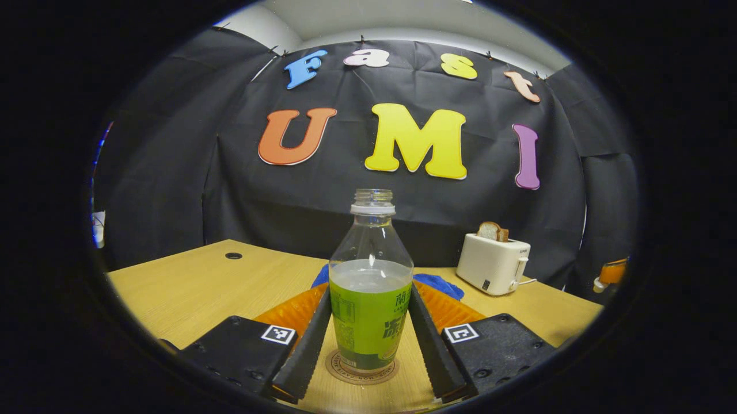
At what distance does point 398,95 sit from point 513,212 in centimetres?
62.6

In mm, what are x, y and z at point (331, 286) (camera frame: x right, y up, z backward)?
(-24, -59, -111)

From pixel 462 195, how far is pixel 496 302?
374 millimetres

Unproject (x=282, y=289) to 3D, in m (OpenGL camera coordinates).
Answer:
(-0.175, -0.187, -0.311)

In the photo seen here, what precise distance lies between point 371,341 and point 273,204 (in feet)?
1.780

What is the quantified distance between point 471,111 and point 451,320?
2.436ft

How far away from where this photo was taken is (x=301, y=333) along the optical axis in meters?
0.069

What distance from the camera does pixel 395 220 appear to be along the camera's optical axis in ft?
1.711

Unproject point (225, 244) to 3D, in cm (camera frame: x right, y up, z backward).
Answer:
(-48.7, -13.6, -47.4)

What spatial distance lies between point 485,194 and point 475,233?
0.501ft

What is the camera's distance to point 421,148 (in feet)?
1.715

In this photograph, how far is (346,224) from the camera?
1.737 feet

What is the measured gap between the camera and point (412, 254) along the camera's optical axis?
21.32 inches

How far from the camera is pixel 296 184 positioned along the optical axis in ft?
1.730

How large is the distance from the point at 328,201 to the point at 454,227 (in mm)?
396

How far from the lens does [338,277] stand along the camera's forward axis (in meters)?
0.107

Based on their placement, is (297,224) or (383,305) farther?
(297,224)

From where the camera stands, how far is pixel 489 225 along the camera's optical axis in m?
0.441

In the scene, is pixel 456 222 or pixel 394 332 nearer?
pixel 394 332

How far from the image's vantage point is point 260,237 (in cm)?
54.0

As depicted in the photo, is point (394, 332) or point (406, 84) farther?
point (406, 84)
